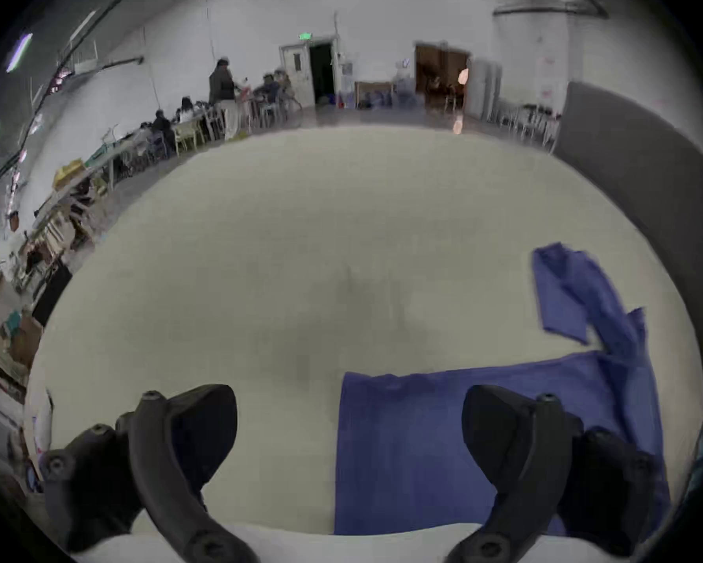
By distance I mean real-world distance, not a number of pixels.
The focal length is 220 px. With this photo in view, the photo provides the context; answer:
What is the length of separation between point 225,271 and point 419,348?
0.755 ft

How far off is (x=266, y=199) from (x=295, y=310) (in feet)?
0.772

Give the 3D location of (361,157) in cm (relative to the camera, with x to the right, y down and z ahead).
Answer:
(2.3, -26.9, 43.8)

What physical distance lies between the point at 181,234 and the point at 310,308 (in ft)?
0.958

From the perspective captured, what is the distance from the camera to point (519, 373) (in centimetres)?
15.0

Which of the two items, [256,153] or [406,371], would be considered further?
[256,153]

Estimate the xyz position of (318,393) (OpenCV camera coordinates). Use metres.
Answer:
(-0.025, 0.086, 0.157)

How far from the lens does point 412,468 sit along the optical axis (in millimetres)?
117

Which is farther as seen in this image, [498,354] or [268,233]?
[268,233]

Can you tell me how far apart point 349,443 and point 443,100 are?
717.3 centimetres

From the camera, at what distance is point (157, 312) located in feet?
0.686

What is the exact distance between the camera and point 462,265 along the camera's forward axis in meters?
0.231

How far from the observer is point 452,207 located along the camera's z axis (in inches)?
11.89

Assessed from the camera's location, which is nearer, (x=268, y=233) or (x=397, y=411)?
(x=397, y=411)

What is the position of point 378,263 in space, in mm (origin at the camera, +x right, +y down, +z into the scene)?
(29, -20, 238)

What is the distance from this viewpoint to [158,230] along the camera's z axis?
331mm

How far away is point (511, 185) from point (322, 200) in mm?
379

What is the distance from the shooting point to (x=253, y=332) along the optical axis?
0.631ft

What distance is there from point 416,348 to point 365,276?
0.090 metres

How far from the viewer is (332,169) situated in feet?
1.317

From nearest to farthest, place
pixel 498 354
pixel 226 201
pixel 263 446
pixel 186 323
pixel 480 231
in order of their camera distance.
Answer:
pixel 263 446 → pixel 498 354 → pixel 186 323 → pixel 480 231 → pixel 226 201

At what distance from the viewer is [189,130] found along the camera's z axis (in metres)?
3.045

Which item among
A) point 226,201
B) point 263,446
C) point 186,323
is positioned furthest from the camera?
point 226,201
